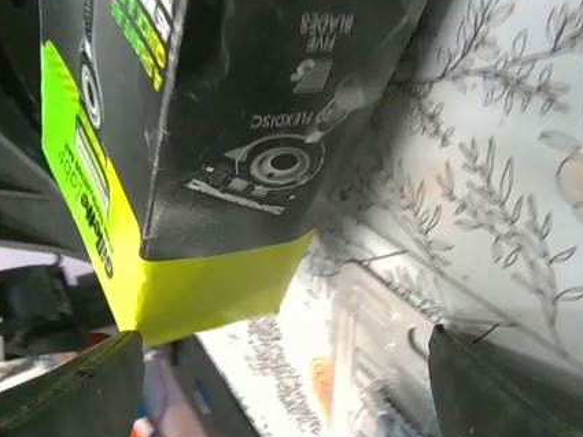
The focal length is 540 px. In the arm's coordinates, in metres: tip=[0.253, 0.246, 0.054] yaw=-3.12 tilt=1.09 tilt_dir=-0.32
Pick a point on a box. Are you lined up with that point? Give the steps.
Box: at (216, 69)
Where the gripper would land if it went straight down: (400, 301)
Gap right in the image ≈ 0.002 m
Gap up in the image ≈ 0.074 m
Image right, in the arm's axes = (cos(yaw), sin(yaw)) = (cos(-3.12), sin(-3.12)) = (-1.000, -0.022)
Image up, in the arm's axes = (-sin(yaw), cos(yaw)) = (0.022, -1.000)
Move = gap right * image right + gap up * image up = 0.002 * (-1.000, -0.022) + 0.074 * (0.022, -1.000) = (0.000, -0.074) m
Target = tip + move = (0.253, 0.246) + (0.000, -0.074) = (0.253, 0.172) m
Length of the move = sqrt(0.000^2 + (-0.074)^2) = 0.074 m
Lined up (within 0.02 m)? 0.074 >= 0.02, so no
